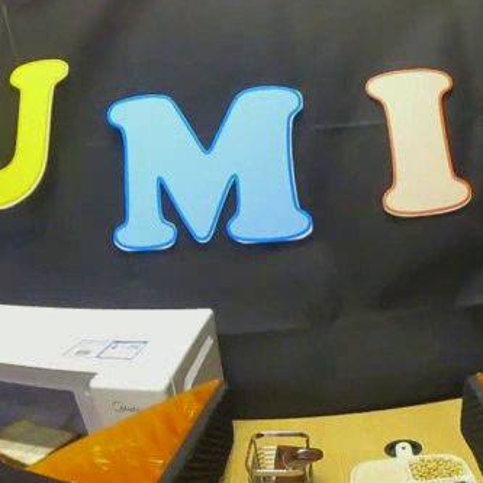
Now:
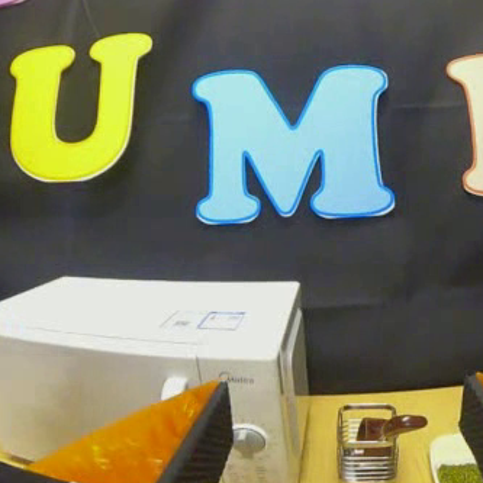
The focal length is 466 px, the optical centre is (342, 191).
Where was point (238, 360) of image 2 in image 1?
[129, 390]
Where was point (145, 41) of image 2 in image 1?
[62, 66]
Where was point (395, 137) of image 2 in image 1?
[313, 158]
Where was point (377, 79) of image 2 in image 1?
[292, 99]
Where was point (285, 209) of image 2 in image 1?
[201, 235]
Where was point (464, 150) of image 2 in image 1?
[384, 169]
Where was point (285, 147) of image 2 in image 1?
[199, 171]
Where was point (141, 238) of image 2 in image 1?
[62, 266]
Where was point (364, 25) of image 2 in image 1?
[281, 44]
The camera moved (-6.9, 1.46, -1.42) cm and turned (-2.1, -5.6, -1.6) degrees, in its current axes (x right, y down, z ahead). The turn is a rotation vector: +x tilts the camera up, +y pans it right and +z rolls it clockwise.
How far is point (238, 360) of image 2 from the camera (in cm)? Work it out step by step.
In image 1: (129, 390)
Lens distortion: too large to triangulate
Depth by eye ≈ 40.5 cm
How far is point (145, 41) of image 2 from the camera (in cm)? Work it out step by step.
In image 1: (62, 66)
Lens distortion: too large to triangulate
Depth by eye ≈ 78.9 cm
